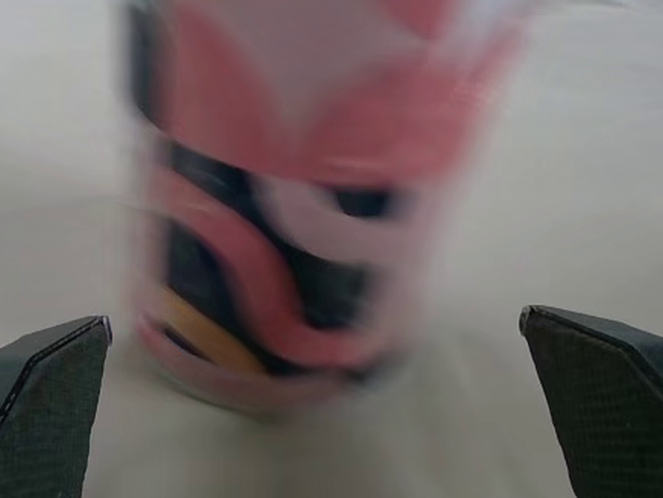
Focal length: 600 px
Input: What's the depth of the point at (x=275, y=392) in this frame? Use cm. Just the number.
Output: 11.1
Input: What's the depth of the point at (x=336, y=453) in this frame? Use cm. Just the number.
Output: 10.5
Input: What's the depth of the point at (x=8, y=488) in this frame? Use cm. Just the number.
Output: 6.1
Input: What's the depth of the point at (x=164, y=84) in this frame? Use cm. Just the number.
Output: 8.9
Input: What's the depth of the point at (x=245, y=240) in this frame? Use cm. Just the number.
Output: 9.7
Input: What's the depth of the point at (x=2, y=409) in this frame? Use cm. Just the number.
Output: 6.4
